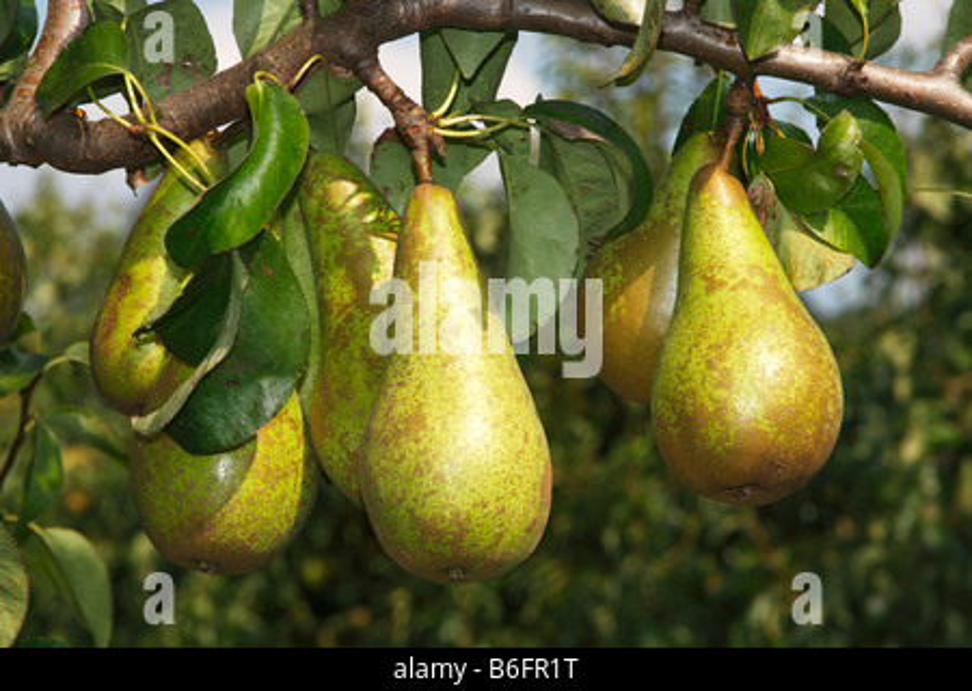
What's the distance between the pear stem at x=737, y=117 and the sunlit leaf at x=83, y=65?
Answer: 0.215 metres
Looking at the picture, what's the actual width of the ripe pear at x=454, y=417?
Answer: 0.050 metres
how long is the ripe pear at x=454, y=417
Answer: 0.119 metres
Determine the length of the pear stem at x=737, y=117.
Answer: 0.030 metres
